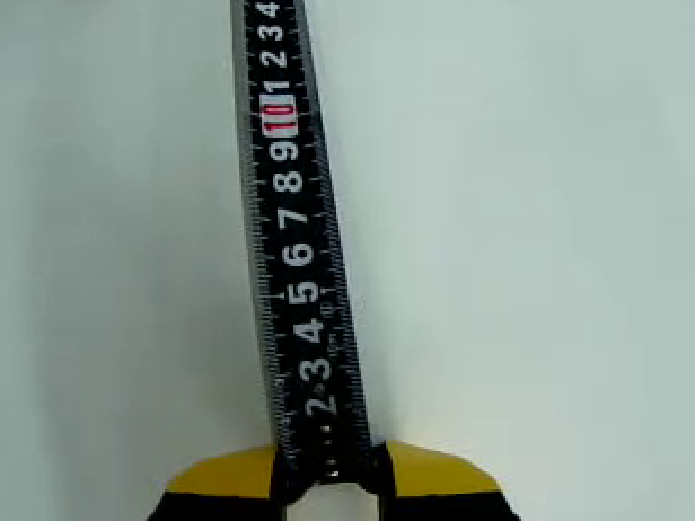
How far is the surface at (154, 332) from where the picture was taken (millimeters)? No need to be exact. -> 139 mm, roughly.
How far is the blade at (280, 161) from where the picture was taken (millimeters)? No need to be exact. -> 123 mm, roughly.
How far is the surface at (323, 62) from where the picture was taken (millimeters)? No need to be exact. -> 146 mm, roughly.
